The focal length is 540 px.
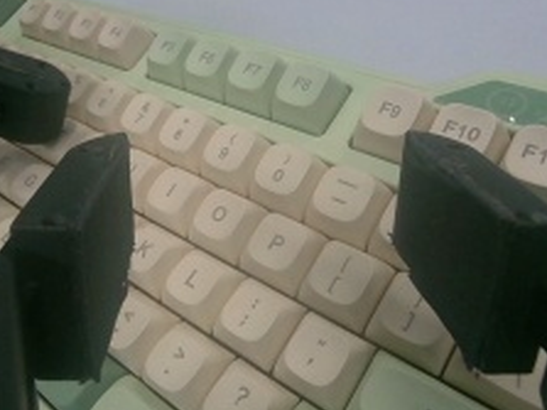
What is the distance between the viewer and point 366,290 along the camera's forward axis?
0.414 feet

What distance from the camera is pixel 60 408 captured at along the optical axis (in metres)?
0.131

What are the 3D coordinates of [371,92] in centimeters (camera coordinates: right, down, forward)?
(2.7, -3.1, 14.9)

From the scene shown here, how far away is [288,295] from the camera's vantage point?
0.135 meters

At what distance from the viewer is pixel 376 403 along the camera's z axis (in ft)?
0.374

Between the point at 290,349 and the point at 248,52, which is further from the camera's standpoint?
the point at 248,52

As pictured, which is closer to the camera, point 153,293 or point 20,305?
point 20,305

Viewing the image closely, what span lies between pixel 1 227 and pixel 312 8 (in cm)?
16.0

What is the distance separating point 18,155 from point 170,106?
0.197ft

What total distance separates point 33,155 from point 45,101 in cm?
3.0

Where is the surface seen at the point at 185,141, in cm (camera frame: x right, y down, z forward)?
(-2.7, -2.0, 16.2)

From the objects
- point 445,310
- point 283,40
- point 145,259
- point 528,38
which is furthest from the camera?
point 283,40

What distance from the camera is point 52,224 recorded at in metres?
0.072

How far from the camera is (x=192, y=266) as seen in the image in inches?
5.58

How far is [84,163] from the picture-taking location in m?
0.089

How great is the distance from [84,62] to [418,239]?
161 millimetres

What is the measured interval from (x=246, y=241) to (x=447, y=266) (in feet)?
0.214

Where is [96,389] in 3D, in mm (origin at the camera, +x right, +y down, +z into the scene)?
(-44, 46, 131)

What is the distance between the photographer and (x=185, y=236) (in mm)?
153

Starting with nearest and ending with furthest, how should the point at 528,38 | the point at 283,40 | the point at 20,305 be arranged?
1. the point at 20,305
2. the point at 528,38
3. the point at 283,40

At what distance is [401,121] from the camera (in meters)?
0.142

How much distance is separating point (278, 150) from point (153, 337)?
60mm

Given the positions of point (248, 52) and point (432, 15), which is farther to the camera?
point (432, 15)
